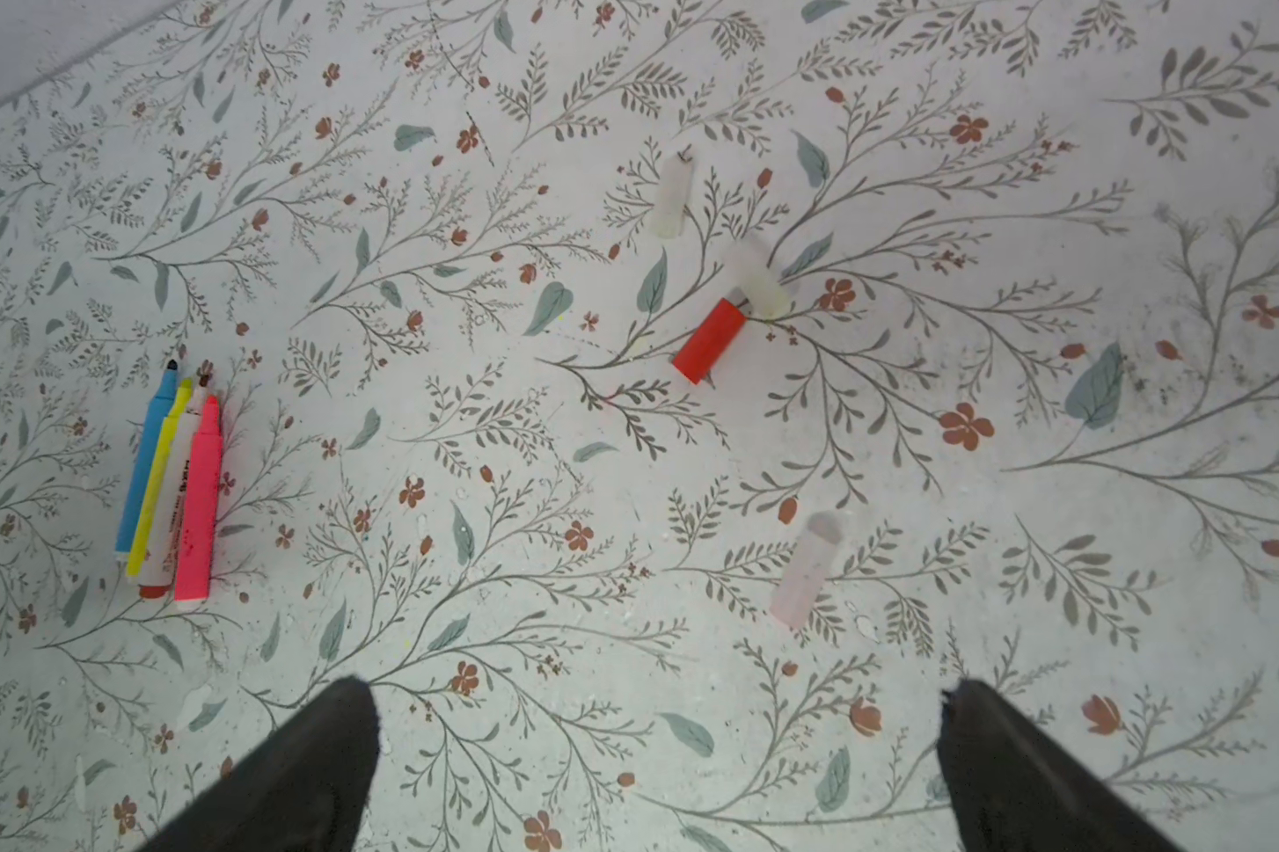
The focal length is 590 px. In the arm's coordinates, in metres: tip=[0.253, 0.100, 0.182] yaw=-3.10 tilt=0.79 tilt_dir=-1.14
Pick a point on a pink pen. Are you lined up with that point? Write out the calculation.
Pink pen: pixel (207, 445)
Where the gripper would land if lowered straight down: (798, 608)
Gap right in the image ≈ -0.362 m
Gap up in the image ≈ 0.082 m
Image right, in the arm's axes = (cos(yaw), sin(yaw)) = (cos(-3.10), sin(-3.10)) = (-0.999, -0.042)
Image up, in the arm's axes = (-sin(yaw), cos(yaw)) = (0.042, -0.999)
Move = gap right * image right + gap up * image up = -0.362 * (-0.999, -0.042) + 0.082 * (0.042, -0.999) = (0.365, -0.067) m
New position = tip + move = (0.253, 0.100) + (0.365, -0.067) = (0.618, 0.033) m
Distance to move = sqrt(0.365^2 + (-0.067)^2) = 0.371 m
Lined up (within 0.02 m)? 0.371 >= 0.02, so no
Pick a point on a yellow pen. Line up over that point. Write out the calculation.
Yellow pen: pixel (184, 394)
Where the gripper would land if lowered straight down: (798, 608)
Gap right in the image ≈ -0.393 m
Gap up in the image ≈ 0.116 m
Image right, in the arm's axes = (cos(yaw), sin(yaw)) = (cos(-3.10), sin(-3.10)) = (-0.999, -0.042)
Image up, in the arm's axes = (-sin(yaw), cos(yaw)) = (0.042, -0.999)
Move = gap right * image right + gap up * image up = -0.393 * (-0.999, -0.042) + 0.116 * (0.042, -0.999) = (0.397, -0.099) m
New position = tip + move = (0.253, 0.100) + (0.397, -0.099) = (0.650, 0.001) m
Distance to move = sqrt(0.397^2 + (-0.099)^2) = 0.409 m
Lined up before moving (within 0.02 m)? 0.409 >= 0.02, so no
